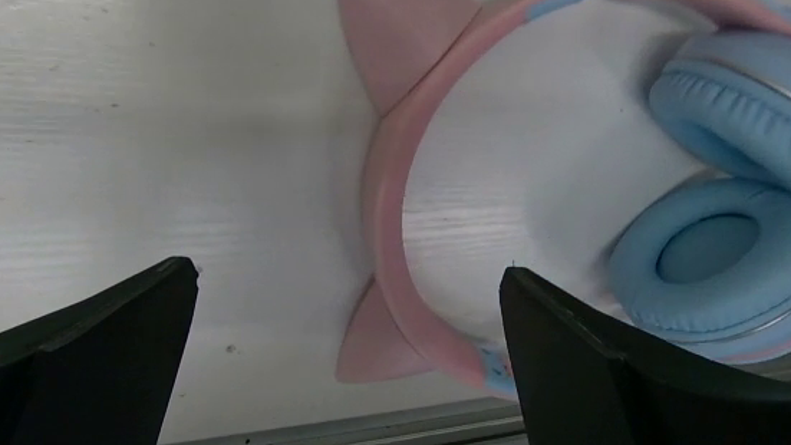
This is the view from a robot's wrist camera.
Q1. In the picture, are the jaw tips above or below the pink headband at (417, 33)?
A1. below

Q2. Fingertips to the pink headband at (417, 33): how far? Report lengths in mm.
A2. 105

